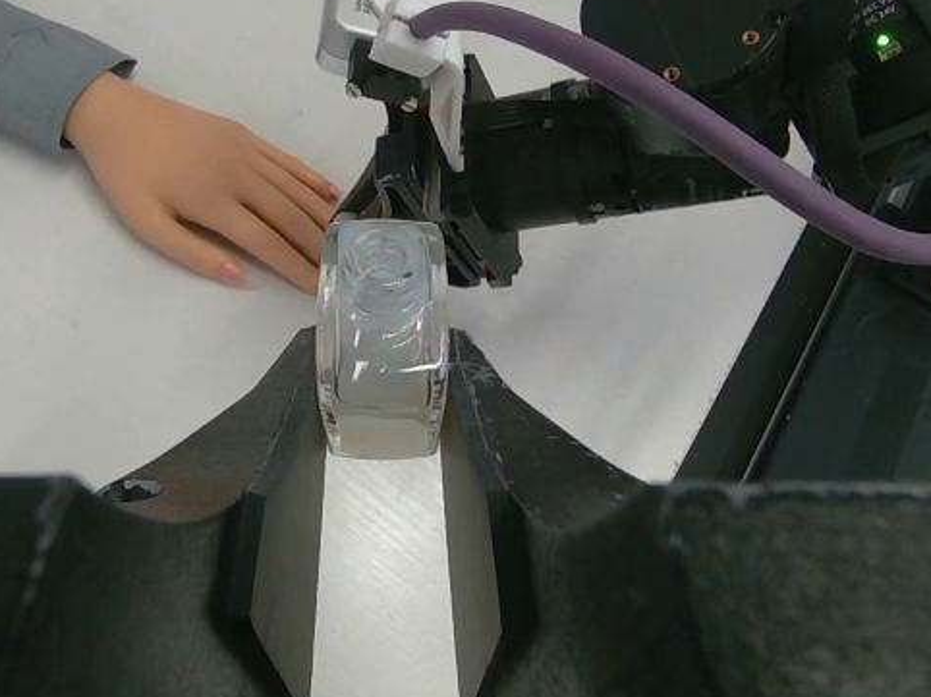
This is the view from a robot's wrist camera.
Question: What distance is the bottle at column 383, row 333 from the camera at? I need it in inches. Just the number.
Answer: 4.8

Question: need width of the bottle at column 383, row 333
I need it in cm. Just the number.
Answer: 2.1

